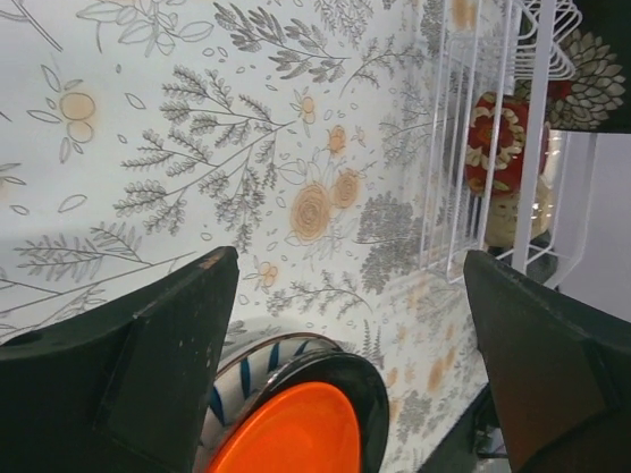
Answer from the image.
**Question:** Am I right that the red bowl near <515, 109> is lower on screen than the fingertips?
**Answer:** no

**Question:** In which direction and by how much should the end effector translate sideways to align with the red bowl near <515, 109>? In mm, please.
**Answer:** right: 165

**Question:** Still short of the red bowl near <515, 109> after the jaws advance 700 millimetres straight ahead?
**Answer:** no

